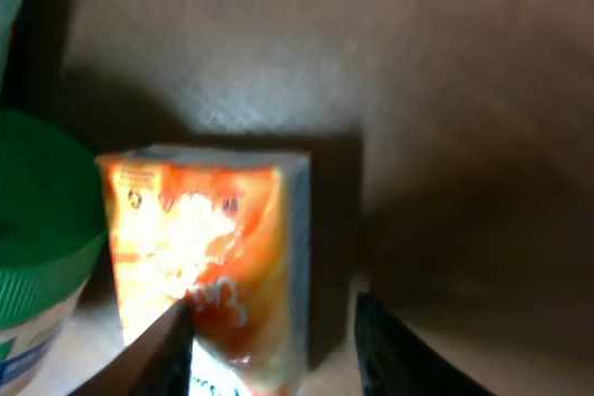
### If I push the packet seen at (207, 205) from its left side, will it move away from the centre or toward the centre of the photo?
Toward the centre

### In a list sorted by increasing x-coordinate, would an object exactly at the image centre come after or before the packet seen at (207, 205)?
After

### If this photo were printed mirror-reversed across a two-page spread, which page would the green-lidded container seen at (11, 221) be on, right or left?
Right

